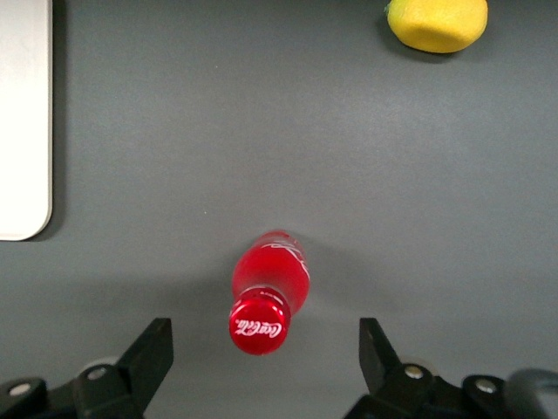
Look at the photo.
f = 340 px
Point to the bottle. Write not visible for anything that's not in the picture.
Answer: (260, 326)
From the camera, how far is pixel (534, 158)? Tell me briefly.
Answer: That's 32.6 cm.
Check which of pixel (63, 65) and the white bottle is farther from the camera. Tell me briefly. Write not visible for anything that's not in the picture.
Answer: not visible
